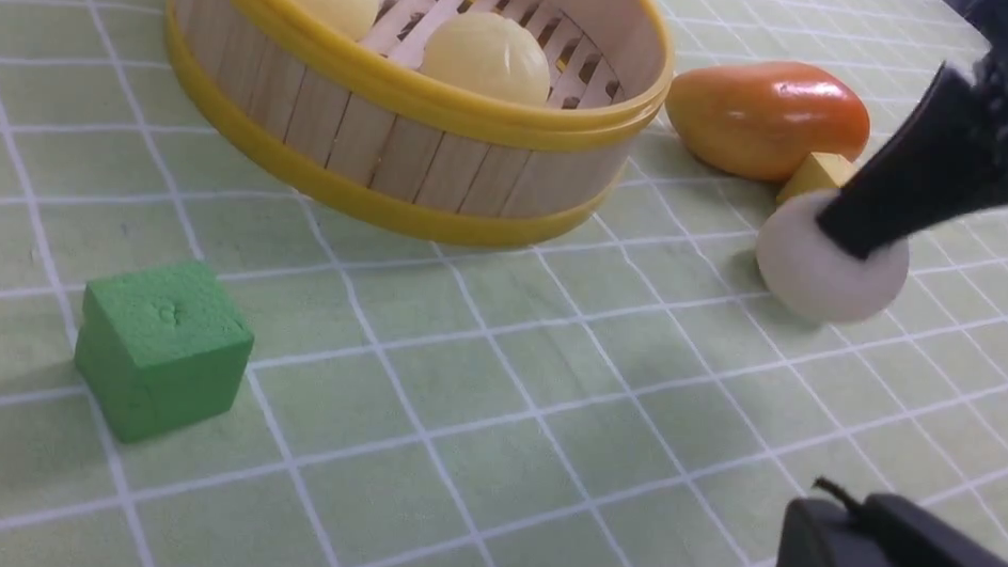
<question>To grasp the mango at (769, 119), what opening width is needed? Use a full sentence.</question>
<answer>A gripper closing on the mango at (769, 119) needs an opening of about 6.3 cm.</answer>
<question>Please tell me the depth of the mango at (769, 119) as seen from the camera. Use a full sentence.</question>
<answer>From where the picture was taken, the mango at (769, 119) is about 50.8 cm away.</answer>
